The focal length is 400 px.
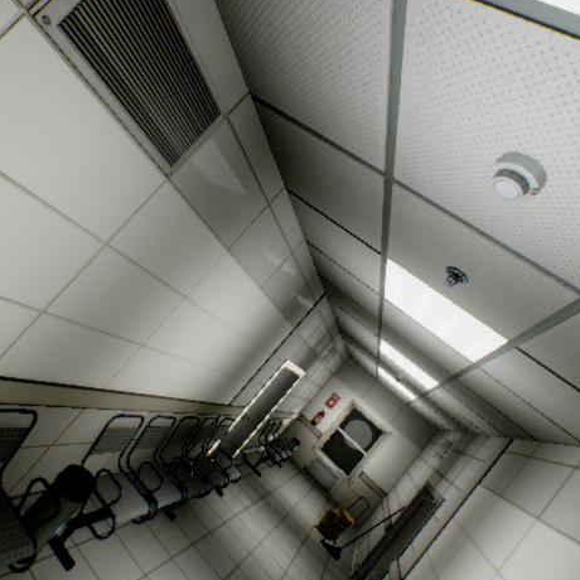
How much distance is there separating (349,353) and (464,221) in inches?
356

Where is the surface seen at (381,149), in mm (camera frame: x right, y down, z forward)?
(412, -637, 1851)

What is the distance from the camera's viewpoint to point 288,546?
626 cm

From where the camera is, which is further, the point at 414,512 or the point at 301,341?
the point at 301,341

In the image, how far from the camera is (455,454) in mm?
6953

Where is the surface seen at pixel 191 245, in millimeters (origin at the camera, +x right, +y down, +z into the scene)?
(-697, -312, 2816)

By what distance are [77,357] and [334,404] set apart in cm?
952

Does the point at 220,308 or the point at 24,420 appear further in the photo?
the point at 220,308

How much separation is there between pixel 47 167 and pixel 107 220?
45 cm

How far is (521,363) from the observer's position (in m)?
2.75

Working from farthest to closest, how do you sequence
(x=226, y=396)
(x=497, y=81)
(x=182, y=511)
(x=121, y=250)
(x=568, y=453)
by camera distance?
(x=226, y=396), (x=182, y=511), (x=568, y=453), (x=121, y=250), (x=497, y=81)

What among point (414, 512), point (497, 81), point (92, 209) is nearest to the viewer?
point (497, 81)

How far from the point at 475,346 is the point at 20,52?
3.18m

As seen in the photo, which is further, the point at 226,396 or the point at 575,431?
the point at 226,396

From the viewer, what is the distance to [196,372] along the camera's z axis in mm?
4199

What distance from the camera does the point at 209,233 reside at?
2.90 m

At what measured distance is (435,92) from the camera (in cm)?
136

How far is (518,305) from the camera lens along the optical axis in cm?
213

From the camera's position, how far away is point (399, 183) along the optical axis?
201cm

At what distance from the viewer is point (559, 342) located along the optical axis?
7.02ft

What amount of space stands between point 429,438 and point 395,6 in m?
11.0

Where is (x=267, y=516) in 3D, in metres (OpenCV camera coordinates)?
(-0.38, 3.79, 6.69)

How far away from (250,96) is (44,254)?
4.70 feet
